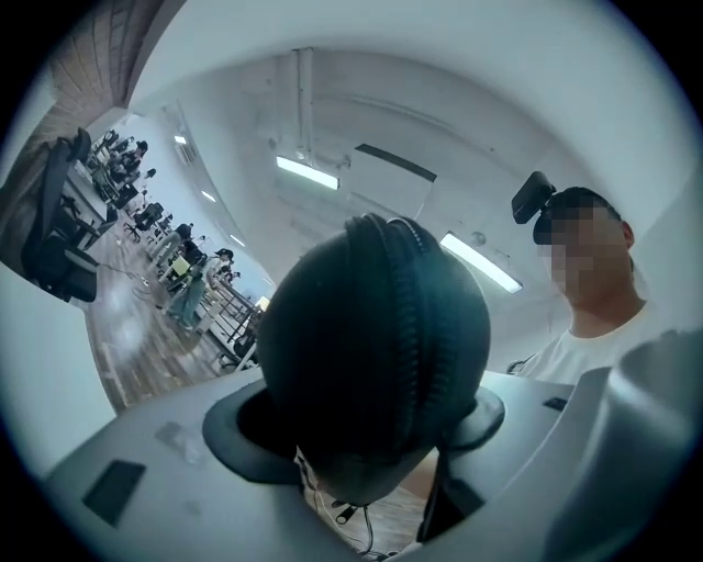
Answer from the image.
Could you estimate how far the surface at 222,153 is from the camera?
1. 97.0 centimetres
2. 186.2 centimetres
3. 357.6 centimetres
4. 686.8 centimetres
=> 2
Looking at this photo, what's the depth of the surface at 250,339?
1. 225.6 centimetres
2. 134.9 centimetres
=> 1
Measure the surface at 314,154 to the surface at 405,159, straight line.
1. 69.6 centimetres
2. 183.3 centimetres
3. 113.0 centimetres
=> 3
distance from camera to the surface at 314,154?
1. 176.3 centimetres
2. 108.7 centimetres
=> 1
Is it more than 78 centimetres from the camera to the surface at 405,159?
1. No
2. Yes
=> 2
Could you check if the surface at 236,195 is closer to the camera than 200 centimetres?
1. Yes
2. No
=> 2
